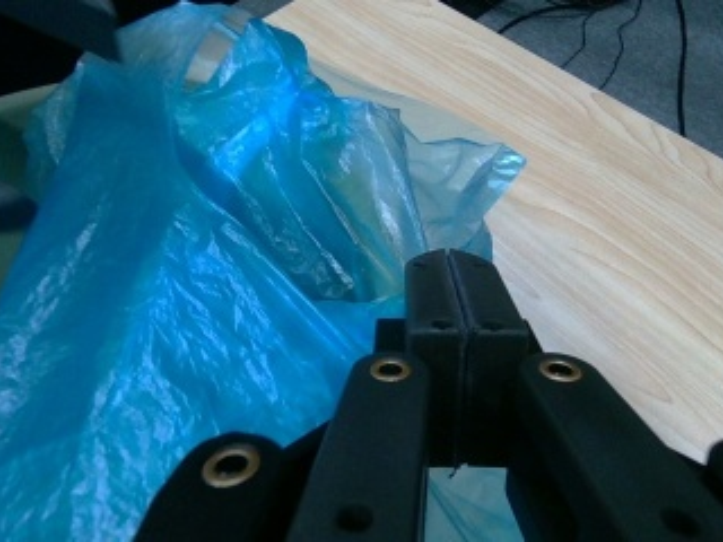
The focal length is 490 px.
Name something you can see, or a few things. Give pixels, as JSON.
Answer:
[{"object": "bag", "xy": [145, 281]}]

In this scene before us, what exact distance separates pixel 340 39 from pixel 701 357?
419 mm

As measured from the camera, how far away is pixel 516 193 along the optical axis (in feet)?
1.208

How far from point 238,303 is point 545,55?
1.429 meters

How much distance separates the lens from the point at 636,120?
0.386 metres

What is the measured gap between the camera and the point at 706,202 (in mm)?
340

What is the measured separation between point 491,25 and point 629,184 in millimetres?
1236

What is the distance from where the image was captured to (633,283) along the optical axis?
1.044 ft

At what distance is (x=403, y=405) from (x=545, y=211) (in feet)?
1.072

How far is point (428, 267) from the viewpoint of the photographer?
0.347ft

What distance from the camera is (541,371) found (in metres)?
0.070

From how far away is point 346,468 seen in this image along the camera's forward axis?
0.054 meters

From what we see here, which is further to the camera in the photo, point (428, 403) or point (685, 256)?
point (685, 256)

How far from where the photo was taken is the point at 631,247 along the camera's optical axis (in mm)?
332

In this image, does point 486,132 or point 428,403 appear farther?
point 486,132

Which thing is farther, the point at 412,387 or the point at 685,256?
the point at 685,256

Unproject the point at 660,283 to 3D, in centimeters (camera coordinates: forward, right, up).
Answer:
(31.5, 20.2, -0.8)

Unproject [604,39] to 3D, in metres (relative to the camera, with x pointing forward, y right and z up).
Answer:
(1.308, 0.675, 0.643)
